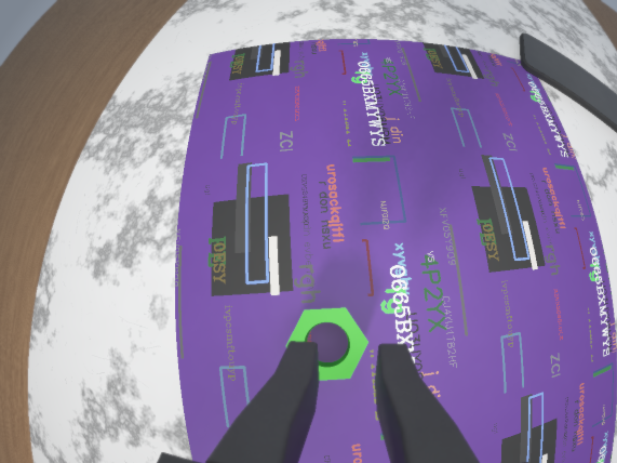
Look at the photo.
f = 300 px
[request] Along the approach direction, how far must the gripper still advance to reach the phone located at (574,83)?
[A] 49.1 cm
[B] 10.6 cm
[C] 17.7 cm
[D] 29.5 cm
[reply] [C]
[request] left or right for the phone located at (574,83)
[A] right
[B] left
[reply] [A]
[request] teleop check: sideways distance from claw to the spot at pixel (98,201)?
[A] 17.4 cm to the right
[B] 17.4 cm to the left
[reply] [B]
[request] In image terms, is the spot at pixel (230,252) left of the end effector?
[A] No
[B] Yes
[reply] [B]
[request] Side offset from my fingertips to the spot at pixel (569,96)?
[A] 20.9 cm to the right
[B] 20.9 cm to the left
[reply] [A]
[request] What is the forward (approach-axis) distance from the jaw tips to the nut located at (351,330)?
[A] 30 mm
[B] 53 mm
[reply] [A]
